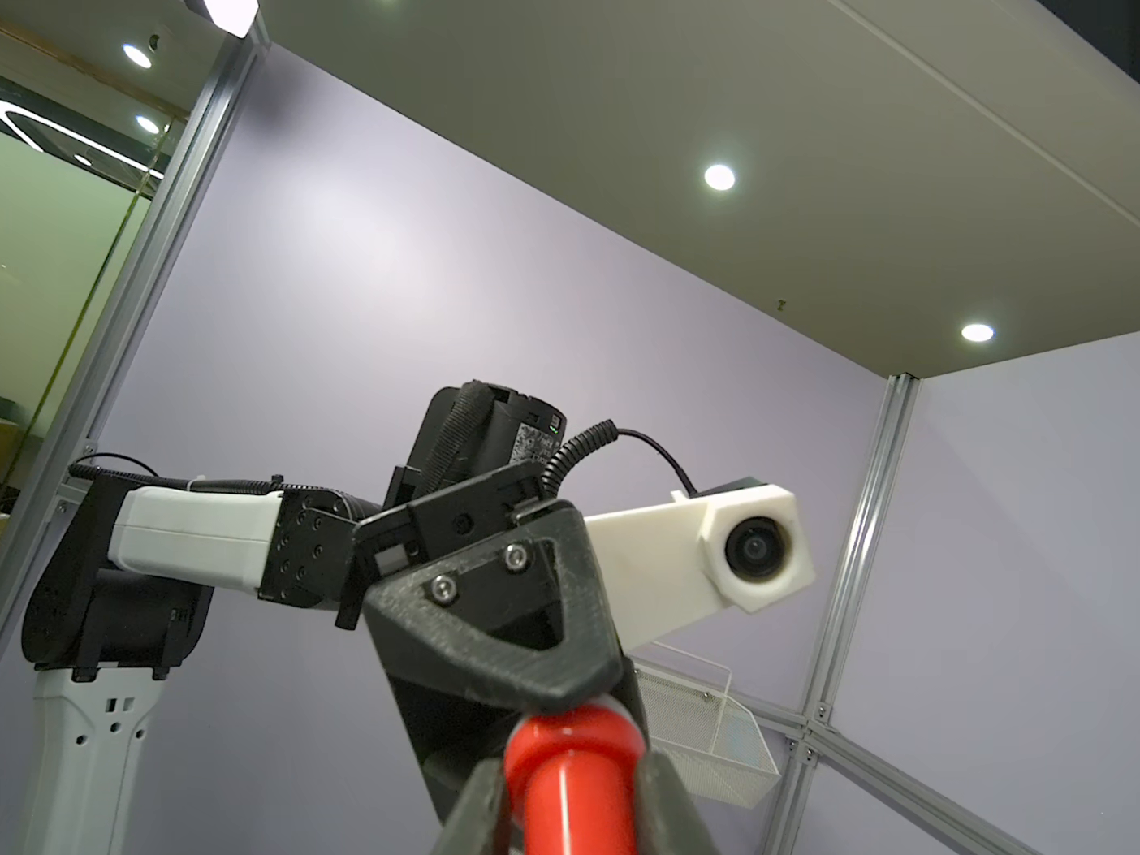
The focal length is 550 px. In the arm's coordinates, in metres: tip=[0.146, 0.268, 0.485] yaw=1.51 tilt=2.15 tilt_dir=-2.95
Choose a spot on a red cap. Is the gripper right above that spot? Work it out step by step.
Red cap: pixel (569, 762)
Going straight down, the gripper lands at: (571, 786)
Gap right in the image: about -0.003 m
Gap up in the image: about -0.005 m, ignoring height (the point only appears above the landing spot because of the viewpoint)
Image right, in the arm's axes = (cos(yaw), sin(yaw)) = (cos(1.51), sin(1.51)) = (0.061, 0.998)
Image up, in the arm's axes = (-sin(yaw), cos(yaw)) = (-0.998, 0.061)
Move = gap right * image right + gap up * image up = -0.003 * (0.061, 0.998) + (-0.005) * (-0.998, 0.061) = (0.005, -0.003) m
Target = tip + move = (0.146, 0.268) + (0.005, -0.003) = (0.151, 0.265) m
Length of the move = sqrt(0.005^2 + (-0.003)^2) = 0.006 m
Lined up (within 0.02 m)? 0.006 < 0.02, so yes
